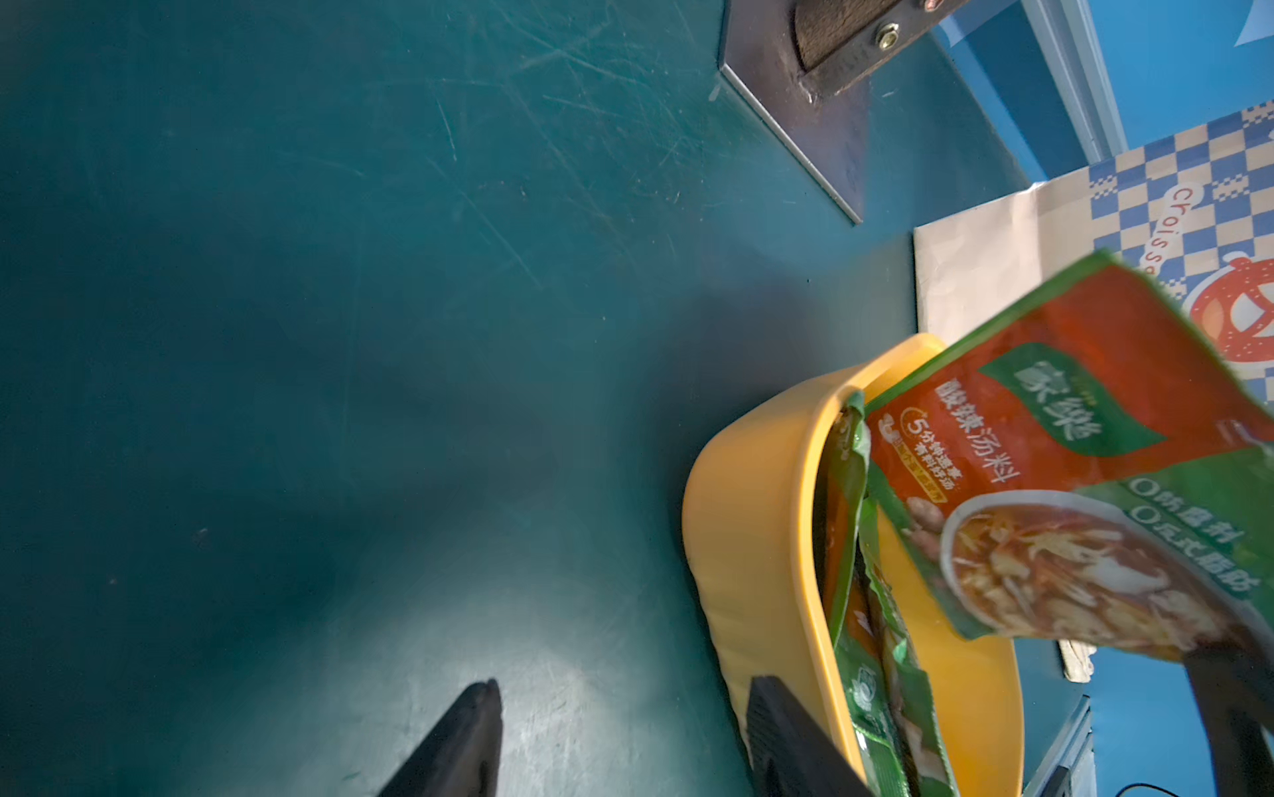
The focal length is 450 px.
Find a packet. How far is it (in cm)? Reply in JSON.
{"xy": [1072, 474], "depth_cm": 14.7}
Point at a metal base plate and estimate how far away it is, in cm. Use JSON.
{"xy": [820, 128], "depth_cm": 25.1}
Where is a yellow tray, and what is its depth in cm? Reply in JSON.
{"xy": [750, 488], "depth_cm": 14.2}
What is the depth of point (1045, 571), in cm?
16.6
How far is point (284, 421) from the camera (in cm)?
10.7
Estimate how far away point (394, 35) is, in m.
0.12
